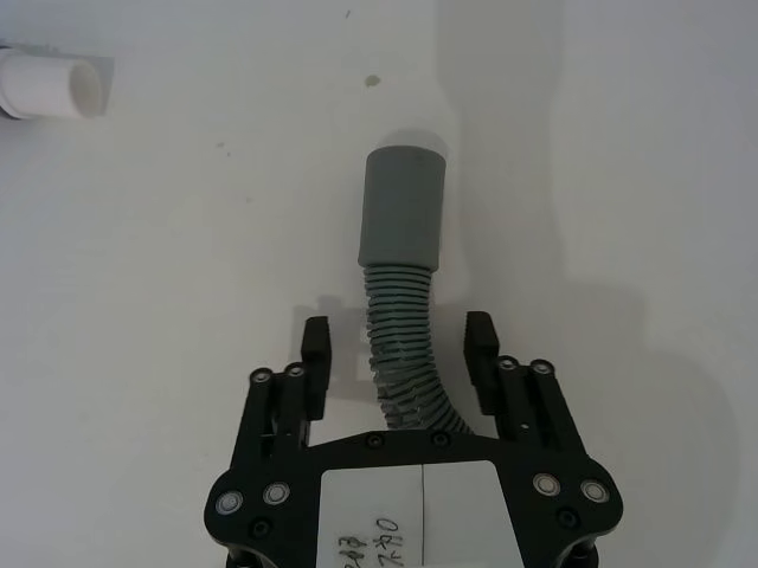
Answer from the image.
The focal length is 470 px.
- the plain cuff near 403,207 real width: 2.5 centimeters
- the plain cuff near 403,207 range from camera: 13.9 centimeters
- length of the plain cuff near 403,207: 3.6 centimeters
